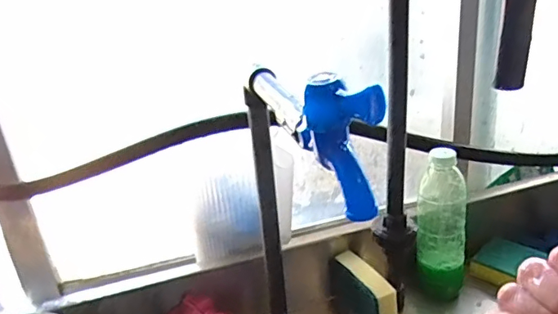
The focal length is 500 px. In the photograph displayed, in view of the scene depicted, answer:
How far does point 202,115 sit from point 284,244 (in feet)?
1.09

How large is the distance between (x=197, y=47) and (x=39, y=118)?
1.026 feet

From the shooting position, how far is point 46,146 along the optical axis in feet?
2.99

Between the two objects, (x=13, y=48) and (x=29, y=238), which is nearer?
(x=29, y=238)

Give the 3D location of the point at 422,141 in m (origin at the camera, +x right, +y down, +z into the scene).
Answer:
(0.204, -0.021, 0.714)

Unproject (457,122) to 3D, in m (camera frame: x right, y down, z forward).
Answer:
(0.286, -0.056, 0.806)

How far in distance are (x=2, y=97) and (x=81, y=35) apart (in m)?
0.18

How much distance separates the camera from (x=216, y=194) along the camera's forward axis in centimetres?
64.6

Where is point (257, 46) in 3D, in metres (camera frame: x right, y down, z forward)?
(-0.034, -0.176, 0.801)

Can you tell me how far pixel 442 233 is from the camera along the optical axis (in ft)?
2.08

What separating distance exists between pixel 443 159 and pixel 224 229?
0.28 metres

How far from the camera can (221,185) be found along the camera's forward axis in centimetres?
64.2

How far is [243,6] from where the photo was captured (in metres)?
0.78

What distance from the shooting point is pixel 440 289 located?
2.195 feet

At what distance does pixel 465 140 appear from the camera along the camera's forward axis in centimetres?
82.8

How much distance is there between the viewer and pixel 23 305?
0.71m

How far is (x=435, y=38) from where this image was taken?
2.415 ft

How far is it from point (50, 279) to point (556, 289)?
67.1 centimetres

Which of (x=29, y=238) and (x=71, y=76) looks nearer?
(x=29, y=238)

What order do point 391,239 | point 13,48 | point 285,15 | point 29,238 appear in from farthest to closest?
point 13,48 > point 285,15 > point 29,238 > point 391,239

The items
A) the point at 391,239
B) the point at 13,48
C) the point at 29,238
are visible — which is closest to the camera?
the point at 391,239

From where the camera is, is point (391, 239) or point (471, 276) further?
point (471, 276)

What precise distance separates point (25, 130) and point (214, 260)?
47.1 cm
